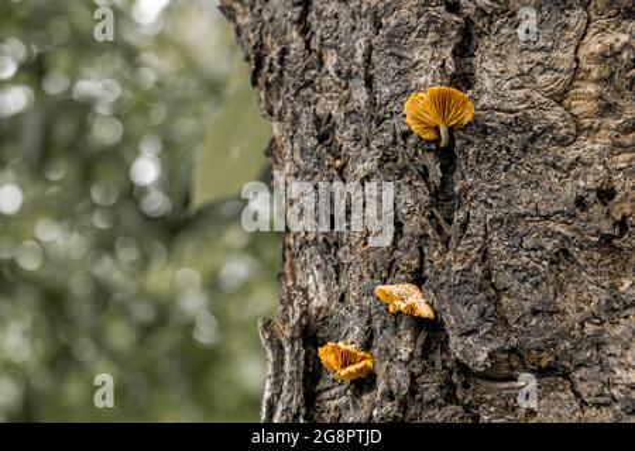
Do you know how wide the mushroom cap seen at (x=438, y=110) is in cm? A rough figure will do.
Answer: Width-wise, the mushroom cap seen at (x=438, y=110) comes in at 2 cm.
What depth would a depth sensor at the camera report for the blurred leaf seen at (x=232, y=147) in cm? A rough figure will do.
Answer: Measured from the camera, the blurred leaf seen at (x=232, y=147) is 67 cm away.
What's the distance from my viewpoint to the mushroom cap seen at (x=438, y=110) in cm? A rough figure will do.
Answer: The depth at the mushroom cap seen at (x=438, y=110) is 46 cm.
